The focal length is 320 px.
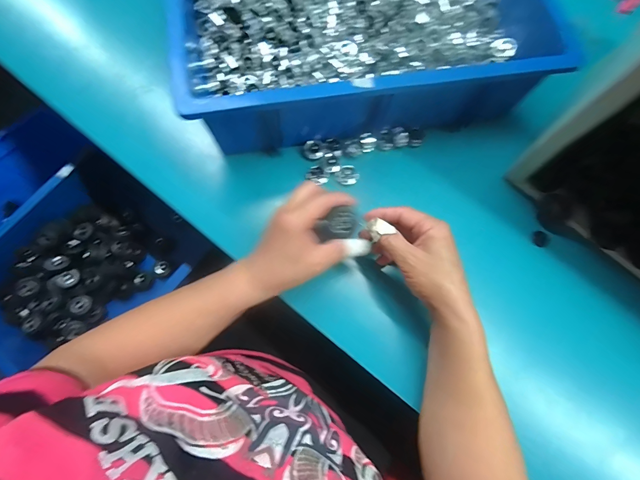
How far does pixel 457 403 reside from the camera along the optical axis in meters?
0.296

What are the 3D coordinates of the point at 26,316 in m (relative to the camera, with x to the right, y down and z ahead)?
(-0.539, 0.141, 0.581)

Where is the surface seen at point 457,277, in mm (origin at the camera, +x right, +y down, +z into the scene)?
(130, 36, 299)

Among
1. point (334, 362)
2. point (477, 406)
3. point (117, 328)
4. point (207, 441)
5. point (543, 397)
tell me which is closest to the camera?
point (207, 441)

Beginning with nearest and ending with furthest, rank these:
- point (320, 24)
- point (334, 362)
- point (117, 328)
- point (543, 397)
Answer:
point (117, 328) → point (543, 397) → point (320, 24) → point (334, 362)

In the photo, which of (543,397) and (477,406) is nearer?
(477,406)

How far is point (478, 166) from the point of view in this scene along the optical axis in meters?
0.460

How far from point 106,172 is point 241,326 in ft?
1.265

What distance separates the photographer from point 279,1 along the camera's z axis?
0.406 metres

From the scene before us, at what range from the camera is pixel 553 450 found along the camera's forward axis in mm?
348

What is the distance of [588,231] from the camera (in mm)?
399

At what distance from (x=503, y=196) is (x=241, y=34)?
420 millimetres

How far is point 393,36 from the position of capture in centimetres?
42.1

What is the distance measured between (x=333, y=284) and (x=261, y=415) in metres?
0.174

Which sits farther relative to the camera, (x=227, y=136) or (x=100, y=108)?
(x=100, y=108)

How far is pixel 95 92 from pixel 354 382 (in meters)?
0.600

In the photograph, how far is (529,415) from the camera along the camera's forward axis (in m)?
0.365

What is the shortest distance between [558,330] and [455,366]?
0.197 meters

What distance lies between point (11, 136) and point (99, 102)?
2.219 feet

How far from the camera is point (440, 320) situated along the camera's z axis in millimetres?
302

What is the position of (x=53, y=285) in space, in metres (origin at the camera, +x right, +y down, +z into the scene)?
(-0.489, 0.084, 0.580)

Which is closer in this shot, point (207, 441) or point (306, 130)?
point (207, 441)

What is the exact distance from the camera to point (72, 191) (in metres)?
0.587
